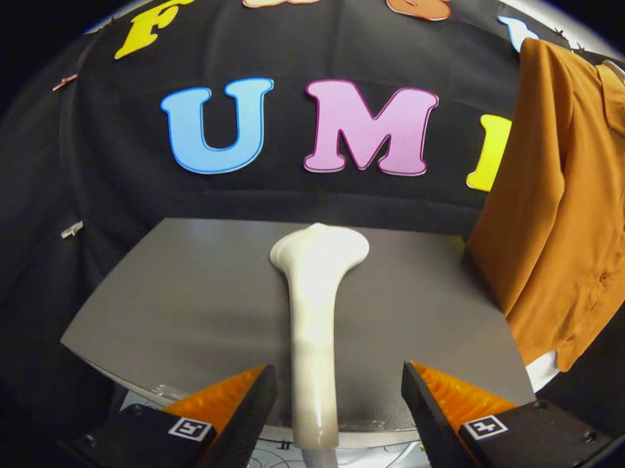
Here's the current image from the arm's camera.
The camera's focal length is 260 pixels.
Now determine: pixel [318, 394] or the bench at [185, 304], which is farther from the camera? bench at [185, 304]
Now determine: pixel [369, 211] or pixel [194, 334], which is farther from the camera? pixel [369, 211]
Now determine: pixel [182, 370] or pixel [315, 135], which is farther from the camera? pixel [315, 135]
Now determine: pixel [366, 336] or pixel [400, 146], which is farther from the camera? pixel [400, 146]
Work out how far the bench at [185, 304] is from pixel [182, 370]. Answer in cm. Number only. 9.1
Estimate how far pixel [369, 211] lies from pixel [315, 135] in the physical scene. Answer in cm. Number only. 30.9
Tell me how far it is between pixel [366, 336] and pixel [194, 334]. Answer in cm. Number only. 17.3
